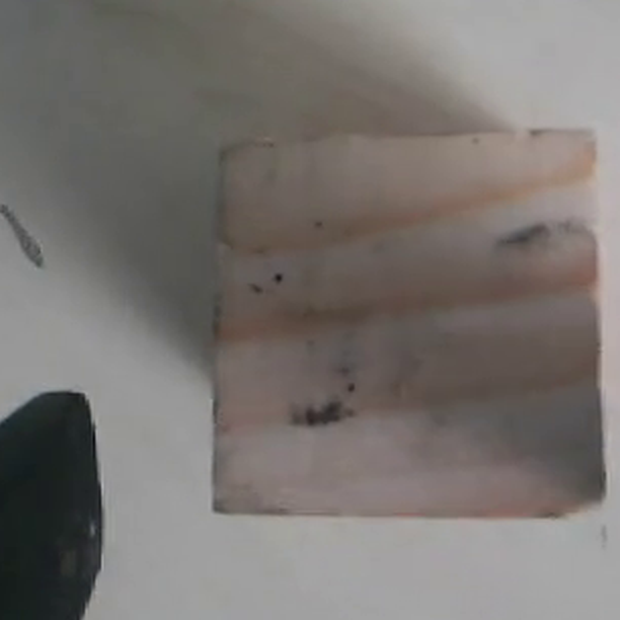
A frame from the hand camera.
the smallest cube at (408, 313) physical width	4.9cm
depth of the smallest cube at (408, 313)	12.8cm
